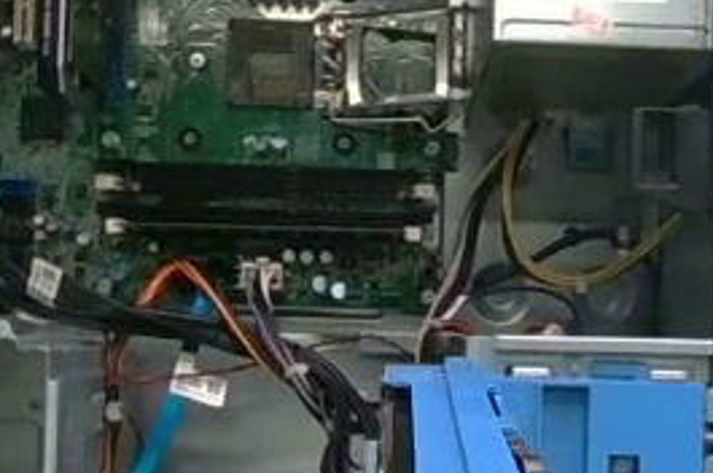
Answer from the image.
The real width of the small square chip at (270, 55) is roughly 42 mm.
